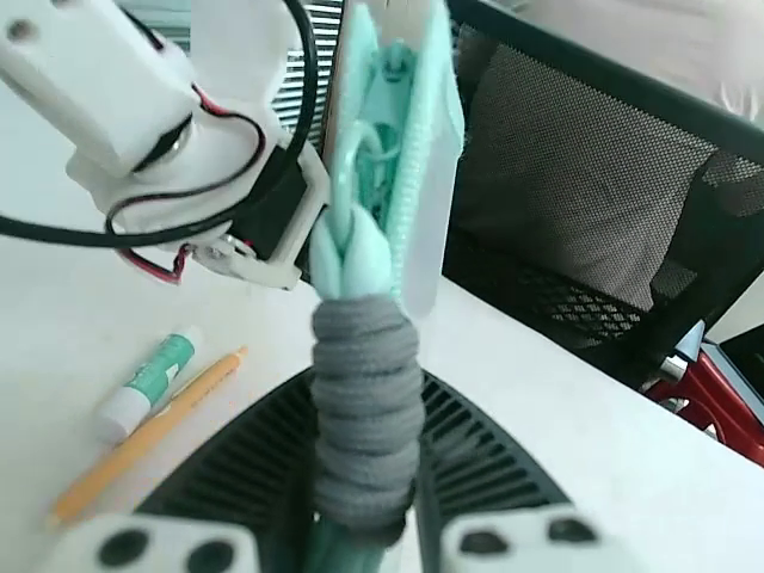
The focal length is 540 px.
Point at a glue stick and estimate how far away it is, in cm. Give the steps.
Location: (123, 412)
Endpoints: (136, 371), (161, 395)
Size in the image = √((161 − 136)² + (395 − 371)²) = 35 px
Physical size ≈ 1.9 cm
Depth = focal length × physical size / size in the image = 540 × 1.9 / 35 = 29.3 cm
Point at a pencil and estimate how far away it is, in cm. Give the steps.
Location: (147, 436)
Endpoints: (49, 523), (244, 347)
Size in the image = √((244 − 49)² + (523 − 347)²) = 263 px
Physical size ≈ 14.9 cm
Depth = focal length × physical size / size in the image = 540 × 14.9 / 263 = 30.6 cm
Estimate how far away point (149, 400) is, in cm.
29.4
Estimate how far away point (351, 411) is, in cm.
9.4
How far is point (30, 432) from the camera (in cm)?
27.2
